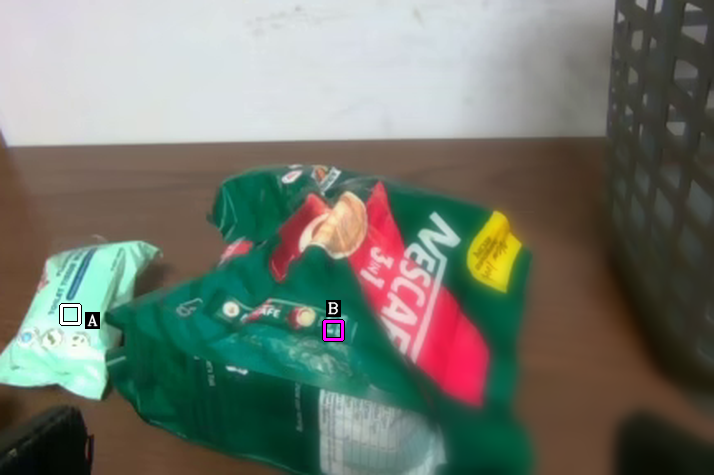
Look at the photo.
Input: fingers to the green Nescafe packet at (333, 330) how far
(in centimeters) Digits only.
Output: 14.6
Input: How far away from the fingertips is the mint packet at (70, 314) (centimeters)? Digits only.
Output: 29.7
